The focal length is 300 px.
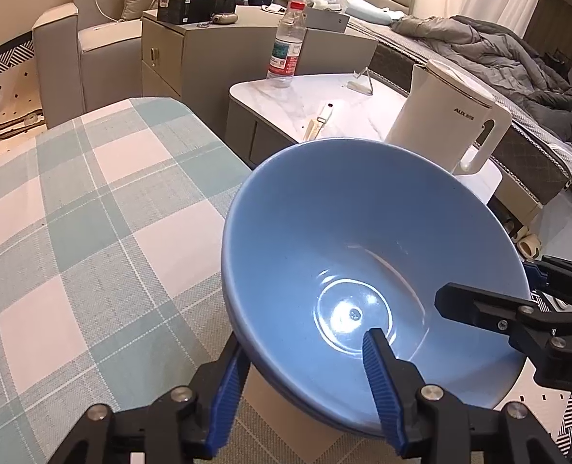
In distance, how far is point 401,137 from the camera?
46.9 centimetres

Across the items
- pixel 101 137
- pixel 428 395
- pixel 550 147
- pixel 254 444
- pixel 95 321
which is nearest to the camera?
pixel 428 395

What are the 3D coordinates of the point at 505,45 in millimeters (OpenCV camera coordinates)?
(1398, -1300, 1260)

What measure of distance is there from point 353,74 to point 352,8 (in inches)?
46.17

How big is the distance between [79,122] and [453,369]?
48.0 centimetres

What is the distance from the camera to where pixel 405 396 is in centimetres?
7.0

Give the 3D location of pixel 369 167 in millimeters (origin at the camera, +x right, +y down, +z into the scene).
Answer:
(54, -43, 186)

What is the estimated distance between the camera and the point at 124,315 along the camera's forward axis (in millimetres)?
182

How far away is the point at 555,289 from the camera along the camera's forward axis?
0.423 feet

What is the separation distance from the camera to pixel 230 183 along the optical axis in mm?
286

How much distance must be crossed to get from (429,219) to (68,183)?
335 mm

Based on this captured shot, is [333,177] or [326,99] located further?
[326,99]

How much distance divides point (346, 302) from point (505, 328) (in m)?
0.10

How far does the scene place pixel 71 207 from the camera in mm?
229

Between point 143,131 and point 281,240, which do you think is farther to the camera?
point 143,131

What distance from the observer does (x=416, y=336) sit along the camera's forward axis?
0.17 m

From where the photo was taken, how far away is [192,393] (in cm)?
7.4

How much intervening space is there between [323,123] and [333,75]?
37.7 centimetres

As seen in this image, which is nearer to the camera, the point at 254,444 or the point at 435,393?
the point at 435,393

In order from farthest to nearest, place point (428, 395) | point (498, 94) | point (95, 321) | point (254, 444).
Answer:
point (498, 94) > point (95, 321) > point (254, 444) > point (428, 395)

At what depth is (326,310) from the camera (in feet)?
0.58

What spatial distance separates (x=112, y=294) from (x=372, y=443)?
0.698 feet

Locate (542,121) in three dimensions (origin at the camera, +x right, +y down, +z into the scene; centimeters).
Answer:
(121.2, -58.3, 95.6)
